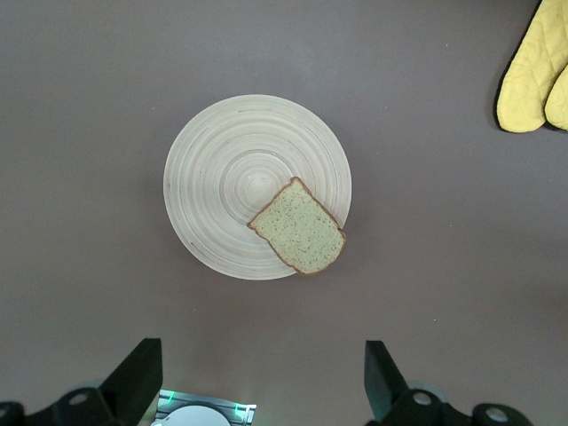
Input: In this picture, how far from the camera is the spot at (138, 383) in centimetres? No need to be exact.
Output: Around 13 centimeters.
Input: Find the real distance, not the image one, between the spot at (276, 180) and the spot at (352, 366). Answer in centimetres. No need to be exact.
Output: Around 40 centimeters.
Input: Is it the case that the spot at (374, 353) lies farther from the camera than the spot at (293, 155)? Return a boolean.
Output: False
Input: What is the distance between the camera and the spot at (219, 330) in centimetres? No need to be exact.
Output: Around 65 centimeters.
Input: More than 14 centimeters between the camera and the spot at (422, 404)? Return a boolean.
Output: False
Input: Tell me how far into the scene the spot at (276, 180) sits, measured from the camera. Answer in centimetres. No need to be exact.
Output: Around 57 centimeters.
